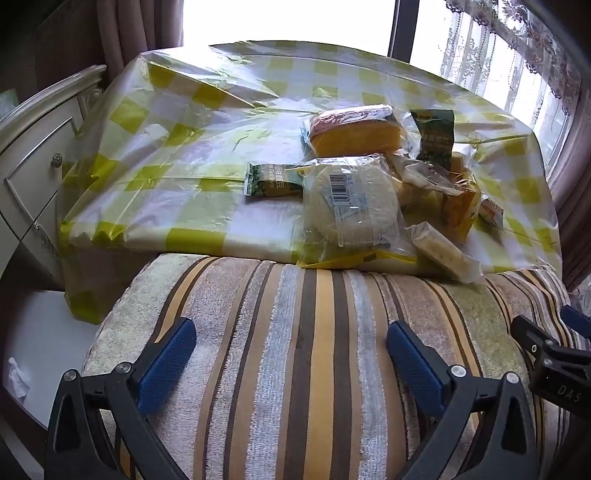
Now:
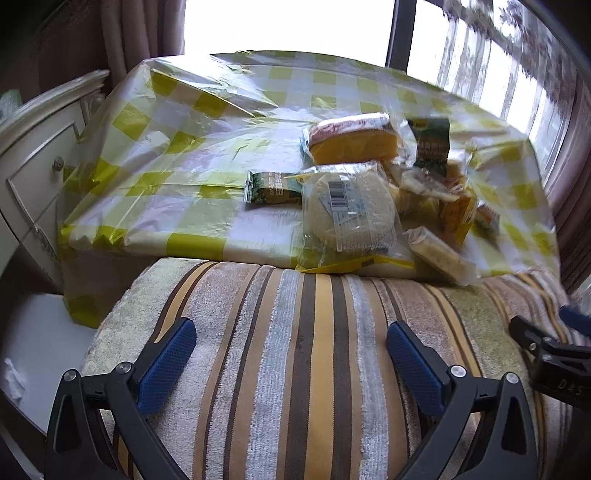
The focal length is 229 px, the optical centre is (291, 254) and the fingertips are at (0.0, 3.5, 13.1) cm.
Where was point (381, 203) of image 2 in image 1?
[384, 197]
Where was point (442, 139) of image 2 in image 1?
[446, 131]
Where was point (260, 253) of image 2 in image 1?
[260, 248]
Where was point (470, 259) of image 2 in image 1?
[473, 256]
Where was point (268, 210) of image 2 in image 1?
[268, 203]
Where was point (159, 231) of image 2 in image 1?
[158, 226]
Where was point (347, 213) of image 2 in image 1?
[349, 208]
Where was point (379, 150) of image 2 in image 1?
[381, 142]
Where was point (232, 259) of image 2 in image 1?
[232, 254]
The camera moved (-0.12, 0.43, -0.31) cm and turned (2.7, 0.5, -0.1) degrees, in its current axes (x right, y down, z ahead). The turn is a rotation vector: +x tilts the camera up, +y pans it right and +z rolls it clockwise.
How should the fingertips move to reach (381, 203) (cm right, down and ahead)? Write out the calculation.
Same point in image 1: (384, 197)
Lens distortion: small
With the camera's turn undone = (384, 197) rotated by (-2.7, -0.5, 0.1) degrees = (381, 209)
Shift in y = 209 − 203 = 6 px, too small to triangulate
Depth by eye ≈ 16.8 cm
Right of the camera ≈ 7.1 cm
Down from the camera ≈ -4.0 cm
Offset = (right, down, depth) − fingertips = (7.1, -4.0, 16.8) − (0.0, 3.5, 13.1) = (7.1, -7.5, 3.7) cm
If I closed now, would that point be between the fingertips? no
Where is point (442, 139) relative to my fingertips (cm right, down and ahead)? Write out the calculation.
Same point in image 1: (446, 131)
Lens distortion: too large to triangulate
Depth by eye ≈ 17.2 cm
Right of the camera ≈ 15.3 cm
Down from the camera ≈ -11.7 cm
Offset = (right, down, depth) − fingertips = (15.3, -11.7, 17.2) − (0.0, 3.5, 13.1) = (15.3, -15.2, 4.1) cm
If I closed now, would that point be between the fingertips? no
